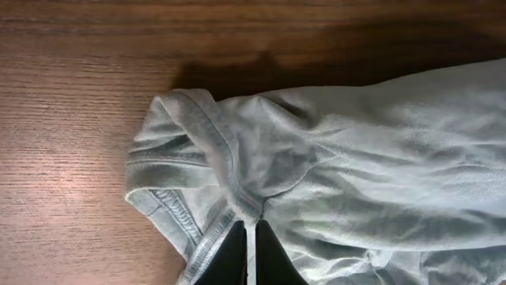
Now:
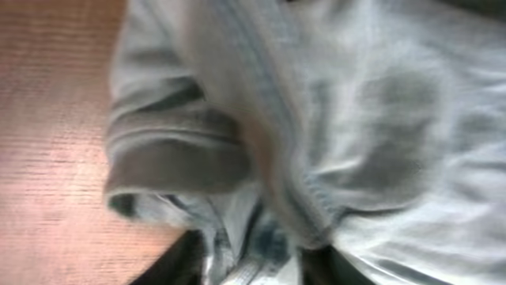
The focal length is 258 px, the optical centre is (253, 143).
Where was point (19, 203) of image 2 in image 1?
[72, 194]
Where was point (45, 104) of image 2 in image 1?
[95, 137]
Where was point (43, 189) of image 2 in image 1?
[87, 185]
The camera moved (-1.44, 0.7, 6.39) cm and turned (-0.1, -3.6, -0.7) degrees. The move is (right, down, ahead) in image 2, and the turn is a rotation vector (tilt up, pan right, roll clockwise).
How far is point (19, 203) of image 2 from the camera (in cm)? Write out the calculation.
Match in image 1: (72, 194)
Lens distortion: small
Without the rotation = (72, 194) rotated by (0.1, 3.6, 0.7) degrees = (95, 189)
Shift in x = 95 − 19 = 76 px
Pixels from centre = 95 − 253 = -158 px
Depth = (focal length × move right − pixels from centre × move ahead) ÷ shift = (258 × (-1.44) − (-158) × 6.39) ÷ 76 = (-371.52 − (-1009.62)) ÷ 76 = 638.1 ÷ 76 = 8.4 cm
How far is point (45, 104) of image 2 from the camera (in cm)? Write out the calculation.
Match in image 1: (95, 137)
Lens distortion: small
Without the rotation = (95, 137) rotated by (0.1, 3.6, 0.7) degrees = (117, 135)
Shift in x = 117 − 45 = 72 px
Pixels from centre = 117 − 253 = -136 px
Depth = (focal length × move right − pixels from centre × move ahead) ÷ shift = (258 × (-1.44) − (-136) × 6.39) ÷ 72 = (-371.52 − (-869.04)) ÷ 72 = 497.52 ÷ 72 = 6.9 cm
